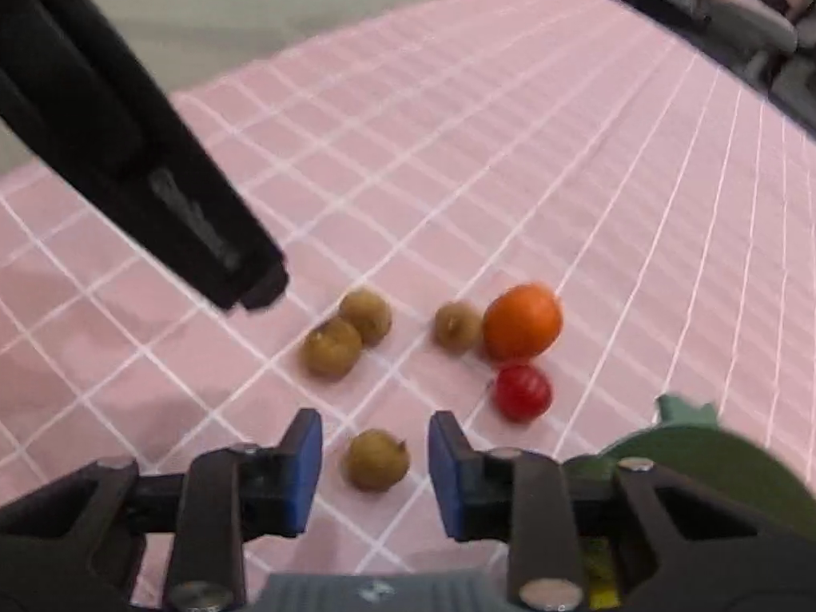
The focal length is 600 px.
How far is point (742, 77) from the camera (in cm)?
192.6
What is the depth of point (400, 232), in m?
0.37
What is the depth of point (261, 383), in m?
0.28
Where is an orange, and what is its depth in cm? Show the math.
Pixel: (524, 319)
Endpoints: (482, 325), (562, 318)
Apparent size = √((562 - 482)² + (325 - 318)²) = 80 px
Actual size ≈ 4.3 cm
Distance = focal length · actual size / apparent size = 600 · 4.3 / 80 = 32.2 cm
